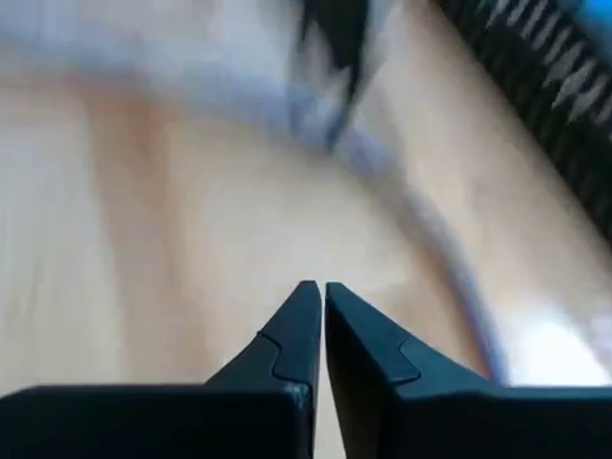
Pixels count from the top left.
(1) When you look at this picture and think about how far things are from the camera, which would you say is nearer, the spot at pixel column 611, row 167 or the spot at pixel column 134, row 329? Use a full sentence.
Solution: Between the spot at pixel column 611, row 167 and the spot at pixel column 134, row 329, the one more in the foreground is the spot at pixel column 134, row 329.
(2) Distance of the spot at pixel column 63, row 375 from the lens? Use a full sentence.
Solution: The depth at the spot at pixel column 63, row 375 is 5.3 inches.
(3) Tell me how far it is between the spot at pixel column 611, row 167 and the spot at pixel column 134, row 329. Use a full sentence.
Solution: The actual distance between the spot at pixel column 611, row 167 and the spot at pixel column 134, row 329 is close to 10.8 inches.
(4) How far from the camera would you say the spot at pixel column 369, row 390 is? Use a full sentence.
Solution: The spot at pixel column 369, row 390 appears at a camera distance of 2.7 inches.
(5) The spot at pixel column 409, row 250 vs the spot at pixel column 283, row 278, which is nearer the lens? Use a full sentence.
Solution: Comparing the spot at pixel column 409, row 250 and the spot at pixel column 283, row 278, the smaller distance from the camera belongs to the spot at pixel column 283, row 278.
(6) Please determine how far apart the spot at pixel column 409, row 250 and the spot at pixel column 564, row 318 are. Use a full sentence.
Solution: Measured in 3D, the distance from the spot at pixel column 409, row 250 to the spot at pixel column 564, row 318 is 3.7 inches.
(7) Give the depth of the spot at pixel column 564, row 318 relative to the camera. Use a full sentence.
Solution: The camera sees the spot at pixel column 564, row 318 at a depth of 9.0 inches.
